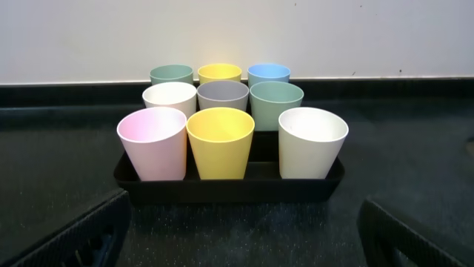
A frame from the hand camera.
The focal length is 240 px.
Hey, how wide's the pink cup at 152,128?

Probably around 6.3 centimeters.

